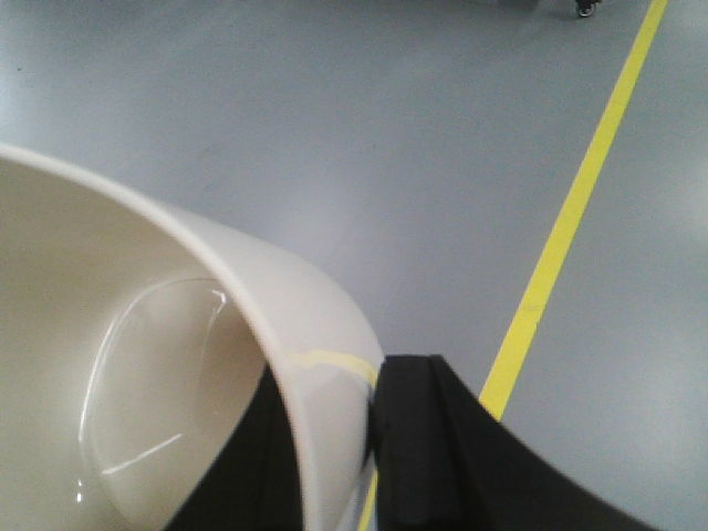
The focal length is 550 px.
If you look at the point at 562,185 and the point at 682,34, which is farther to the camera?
the point at 682,34

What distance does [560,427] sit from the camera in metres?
1.092

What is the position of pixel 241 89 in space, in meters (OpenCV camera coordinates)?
(-0.387, -0.554, 1.947)

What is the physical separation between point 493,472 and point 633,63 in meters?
2.097

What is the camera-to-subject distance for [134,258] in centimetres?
16.9

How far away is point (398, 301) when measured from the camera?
131.4 cm

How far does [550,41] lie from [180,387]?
2102 mm

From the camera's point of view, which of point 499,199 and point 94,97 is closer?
point 499,199

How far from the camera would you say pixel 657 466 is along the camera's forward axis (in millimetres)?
1028

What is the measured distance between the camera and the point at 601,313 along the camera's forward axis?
1.248m

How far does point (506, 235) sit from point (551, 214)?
14.4 cm

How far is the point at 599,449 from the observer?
1.056 meters

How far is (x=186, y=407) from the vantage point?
0.182 m

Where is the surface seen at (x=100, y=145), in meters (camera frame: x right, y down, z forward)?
(-0.818, -0.327, 1.804)

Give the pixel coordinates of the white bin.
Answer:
(134, 366)

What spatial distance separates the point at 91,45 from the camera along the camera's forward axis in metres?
2.234

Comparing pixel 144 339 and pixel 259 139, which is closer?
pixel 144 339

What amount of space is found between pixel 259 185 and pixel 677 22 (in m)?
1.624
